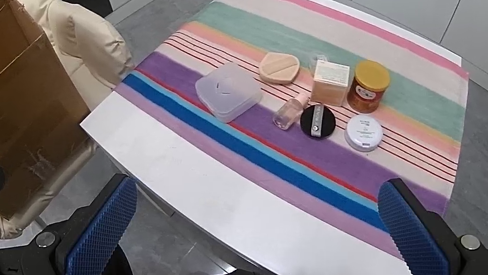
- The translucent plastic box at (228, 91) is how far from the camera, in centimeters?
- 44cm
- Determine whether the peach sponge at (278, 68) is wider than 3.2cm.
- yes
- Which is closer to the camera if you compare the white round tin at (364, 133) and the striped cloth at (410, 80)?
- the white round tin
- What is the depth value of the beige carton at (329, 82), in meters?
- 0.41m
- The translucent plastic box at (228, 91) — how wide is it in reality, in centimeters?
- 9cm
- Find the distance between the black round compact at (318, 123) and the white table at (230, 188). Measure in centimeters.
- 15cm
